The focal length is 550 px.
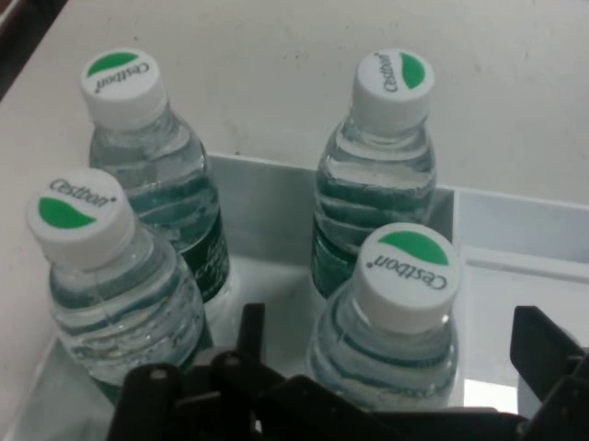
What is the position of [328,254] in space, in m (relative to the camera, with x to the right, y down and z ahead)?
(0.017, 0.018, 0.293)

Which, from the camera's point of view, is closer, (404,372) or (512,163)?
(404,372)

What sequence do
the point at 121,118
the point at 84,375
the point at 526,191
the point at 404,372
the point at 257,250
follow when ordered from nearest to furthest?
1. the point at 404,372
2. the point at 121,118
3. the point at 84,375
4. the point at 257,250
5. the point at 526,191

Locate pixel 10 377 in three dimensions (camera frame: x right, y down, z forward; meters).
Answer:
(-0.173, 0.096, 0.342)

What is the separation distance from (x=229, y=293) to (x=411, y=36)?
0.320 meters

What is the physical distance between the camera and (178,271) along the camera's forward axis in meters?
0.226

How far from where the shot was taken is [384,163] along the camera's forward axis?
0.803 ft

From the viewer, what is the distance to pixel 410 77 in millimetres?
220

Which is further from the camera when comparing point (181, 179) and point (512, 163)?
point (512, 163)

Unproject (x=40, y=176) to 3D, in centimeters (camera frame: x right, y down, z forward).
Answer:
(-19.7, -3.3, 43.5)

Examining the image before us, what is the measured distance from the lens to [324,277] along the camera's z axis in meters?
0.313

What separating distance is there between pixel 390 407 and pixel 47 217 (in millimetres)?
136

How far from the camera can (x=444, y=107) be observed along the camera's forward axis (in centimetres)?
48.0

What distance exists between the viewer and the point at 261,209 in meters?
0.370

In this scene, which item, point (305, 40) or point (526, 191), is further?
point (305, 40)

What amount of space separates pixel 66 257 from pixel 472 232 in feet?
0.805

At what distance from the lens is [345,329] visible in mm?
192

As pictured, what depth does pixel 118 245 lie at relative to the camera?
189mm

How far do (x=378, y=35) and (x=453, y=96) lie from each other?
10.3 centimetres

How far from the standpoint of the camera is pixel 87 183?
0.188m

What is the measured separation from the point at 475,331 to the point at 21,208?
33.0 cm

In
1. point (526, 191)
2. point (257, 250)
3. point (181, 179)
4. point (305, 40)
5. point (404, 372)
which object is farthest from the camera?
point (305, 40)

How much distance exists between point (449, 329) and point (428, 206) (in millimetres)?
97
